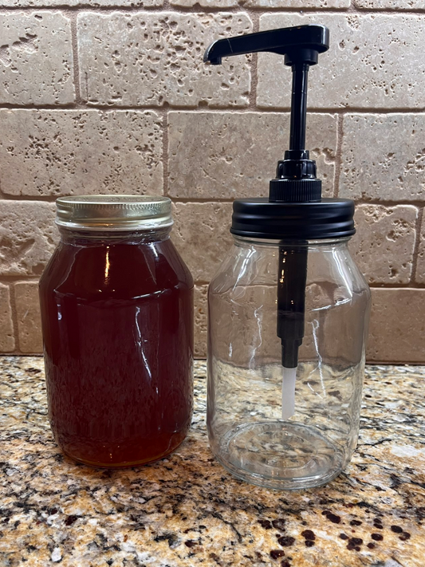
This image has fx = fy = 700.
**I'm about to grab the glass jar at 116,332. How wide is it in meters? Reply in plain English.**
Side to side, the width of the glass jar at 116,332 is about 0.092 meters.

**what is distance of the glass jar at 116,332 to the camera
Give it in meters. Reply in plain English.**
The distance between the camera and the glass jar at 116,332 comes out to 0.430 meters.

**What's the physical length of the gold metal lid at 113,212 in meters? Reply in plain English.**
The real-world length of the gold metal lid at 113,212 comes to approximately 0.069 meters.

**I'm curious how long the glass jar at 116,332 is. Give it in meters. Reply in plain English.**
The physical length of the glass jar at 116,332 comes to roughly 0.168 meters.

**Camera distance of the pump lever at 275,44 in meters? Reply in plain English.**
The camera sees the pump lever at 275,44 at a depth of 0.411 meters.

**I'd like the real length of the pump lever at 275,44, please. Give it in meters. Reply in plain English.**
The real-world length of the pump lever at 275,44 comes to approximately 0.073 meters.

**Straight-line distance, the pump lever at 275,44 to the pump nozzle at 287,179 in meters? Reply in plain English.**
Going straight from the pump lever at 275,44 to the pump nozzle at 287,179 covers 0.079 meters.

